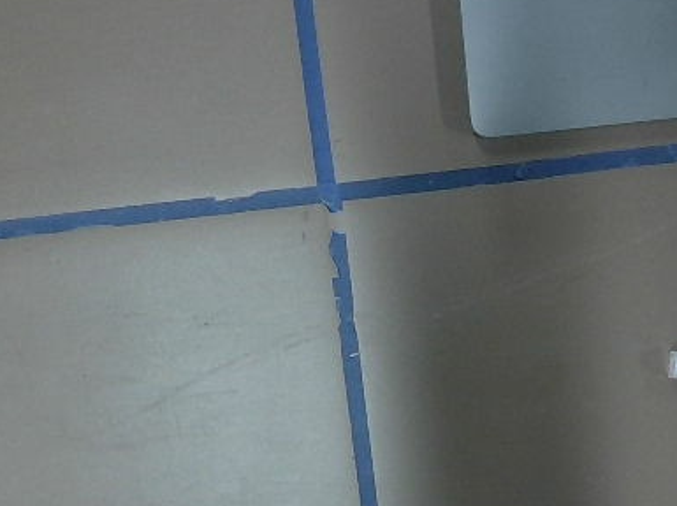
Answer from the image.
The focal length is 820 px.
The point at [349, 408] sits 46 cm from the camera.
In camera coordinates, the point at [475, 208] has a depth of 45 cm.
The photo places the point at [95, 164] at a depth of 46 cm.
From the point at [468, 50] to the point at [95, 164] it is 21 cm.
